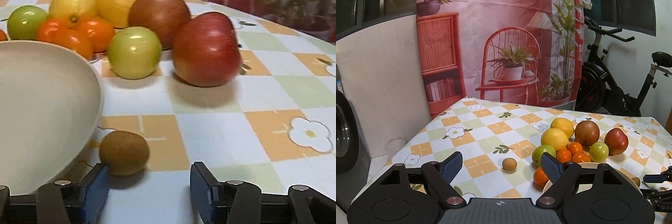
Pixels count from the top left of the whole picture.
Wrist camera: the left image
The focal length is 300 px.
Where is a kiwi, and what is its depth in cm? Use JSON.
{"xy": [123, 152], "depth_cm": 16.2}
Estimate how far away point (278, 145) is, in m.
0.202
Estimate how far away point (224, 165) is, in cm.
18.7
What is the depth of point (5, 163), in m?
0.175
